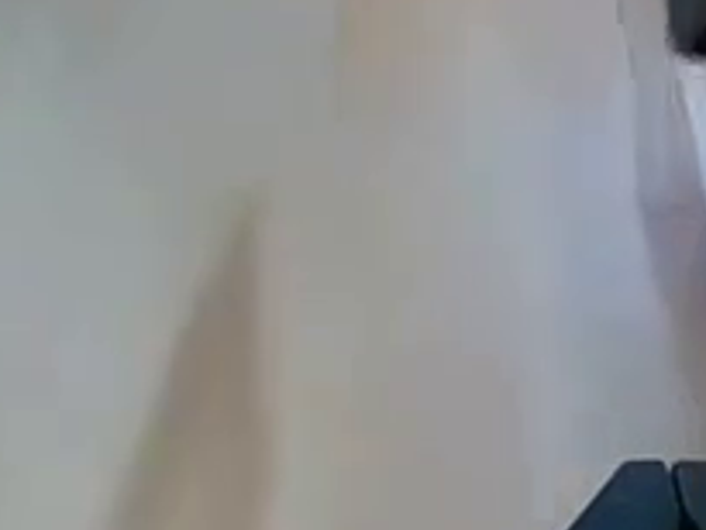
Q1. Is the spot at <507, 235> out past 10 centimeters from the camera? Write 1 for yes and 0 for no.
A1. 1

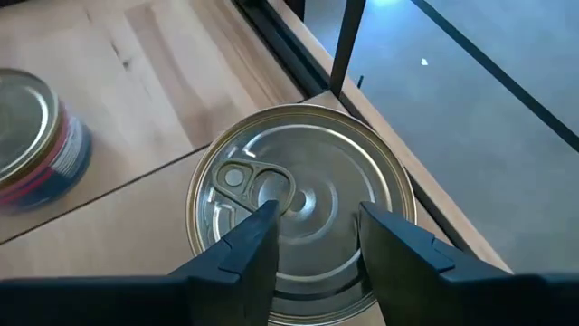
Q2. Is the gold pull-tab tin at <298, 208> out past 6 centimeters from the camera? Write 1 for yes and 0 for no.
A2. 1

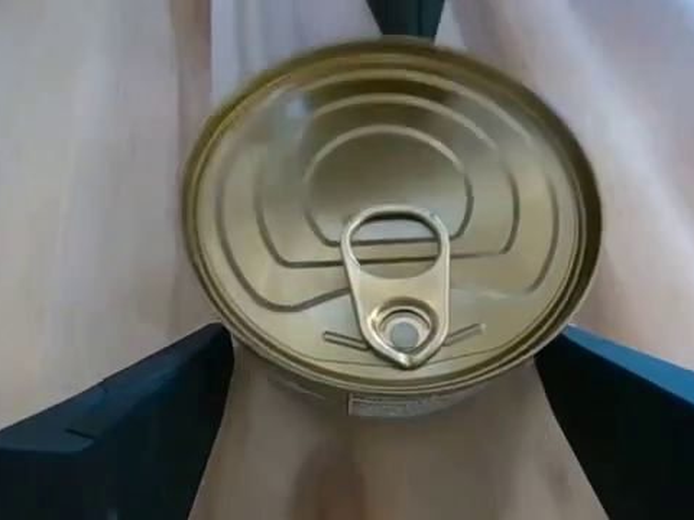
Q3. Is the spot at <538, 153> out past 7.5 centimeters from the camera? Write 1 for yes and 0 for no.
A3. 1

